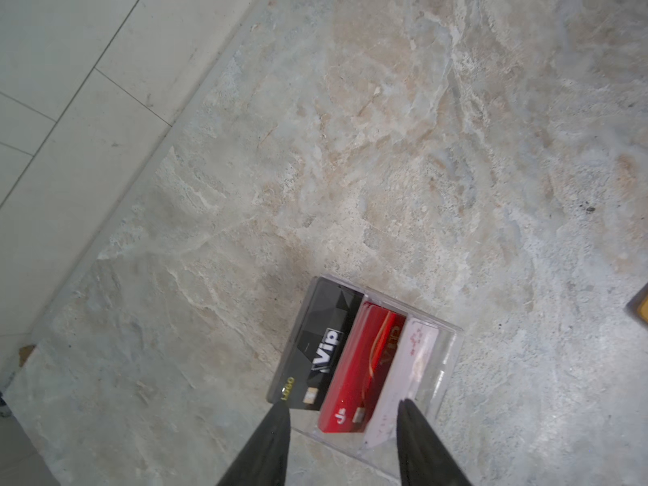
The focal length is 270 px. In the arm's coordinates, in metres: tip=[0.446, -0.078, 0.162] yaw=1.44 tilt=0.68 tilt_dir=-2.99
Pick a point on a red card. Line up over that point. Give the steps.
Red card: pixel (370, 348)
Where the gripper would land: (370, 362)
Offset right in the image ≈ 0.000 m
Offset up in the image ≈ 0.008 m
Image right, in the arm's axes = (cos(yaw), sin(yaw)) = (cos(1.44), sin(1.44)) = (0.130, 0.991)
Image up, in the arm's axes = (-sin(yaw), cos(yaw)) = (-0.991, 0.130)
Move = offset right × image right + offset up × image up = 0.000 × (0.130, 0.991) + 0.008 × (-0.991, 0.130) = (-0.008, 0.001) m
Target = tip + move = (0.446, -0.078) + (-0.008, 0.001) = (0.438, -0.077) m
Distance to move = √((-0.008)² + 0.001²) = 0.008 m
Lined up before the move (within 0.02 m)? 0.008 < 0.02, so yes
